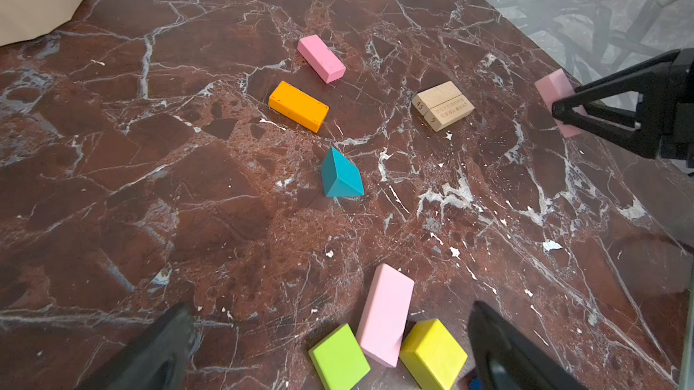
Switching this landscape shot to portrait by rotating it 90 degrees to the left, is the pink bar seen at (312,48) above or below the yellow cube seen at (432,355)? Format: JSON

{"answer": "below"}

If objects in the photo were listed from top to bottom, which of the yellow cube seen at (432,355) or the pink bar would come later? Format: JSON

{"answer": "the yellow cube"}

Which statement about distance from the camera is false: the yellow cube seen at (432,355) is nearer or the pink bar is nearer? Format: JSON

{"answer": "the pink bar is nearer"}

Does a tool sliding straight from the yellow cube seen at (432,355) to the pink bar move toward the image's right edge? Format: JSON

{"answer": "no"}

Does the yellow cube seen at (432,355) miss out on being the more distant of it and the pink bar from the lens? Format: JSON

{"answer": "yes"}

